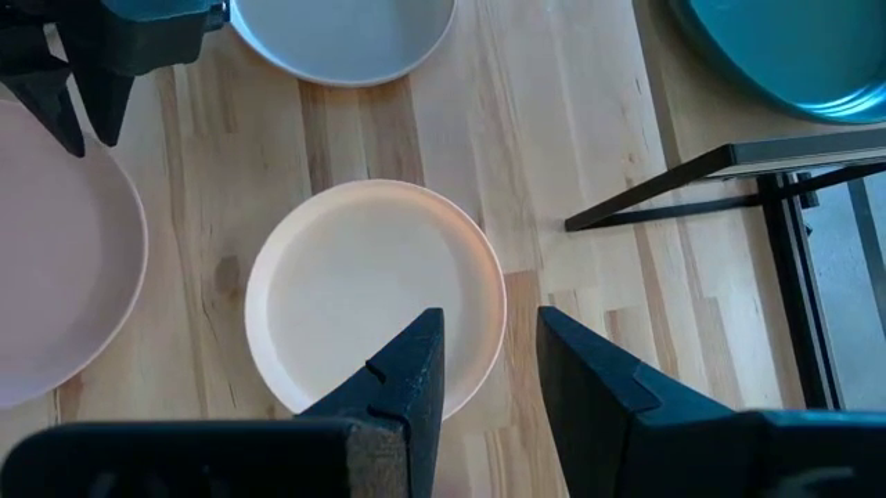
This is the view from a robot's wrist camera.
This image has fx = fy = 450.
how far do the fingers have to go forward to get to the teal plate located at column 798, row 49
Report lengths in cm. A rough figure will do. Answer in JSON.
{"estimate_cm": 19}
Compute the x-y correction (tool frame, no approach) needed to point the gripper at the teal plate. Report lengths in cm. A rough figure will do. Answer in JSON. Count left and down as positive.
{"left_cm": -19, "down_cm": -7}
